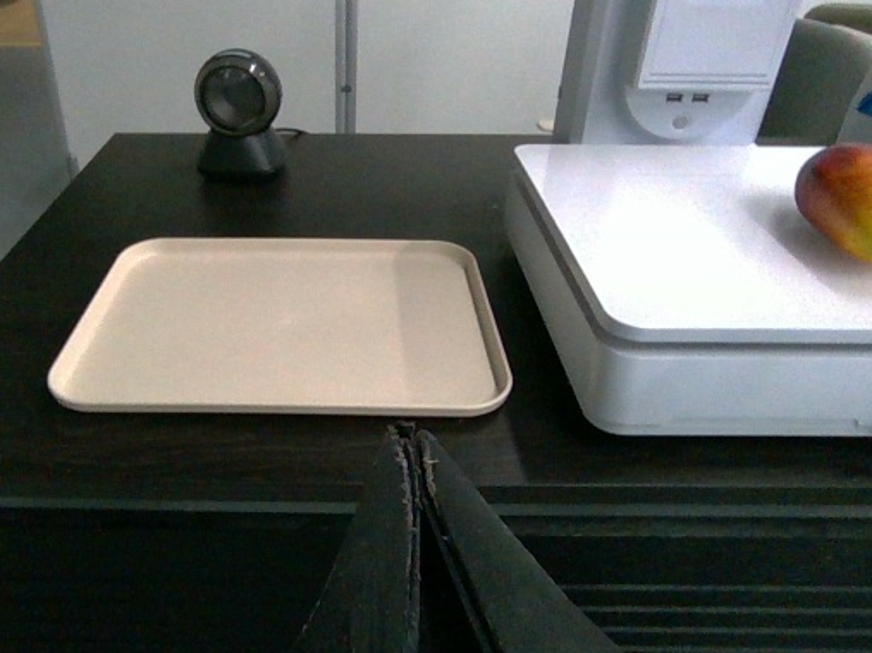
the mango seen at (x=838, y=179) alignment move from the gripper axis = 295 millimeters right, 86 millimeters down.
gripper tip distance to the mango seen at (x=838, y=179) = 445 millimeters.
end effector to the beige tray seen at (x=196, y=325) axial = 361 millimeters.
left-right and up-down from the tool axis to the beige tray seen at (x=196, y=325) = 120 millimeters left, 218 millimeters down.
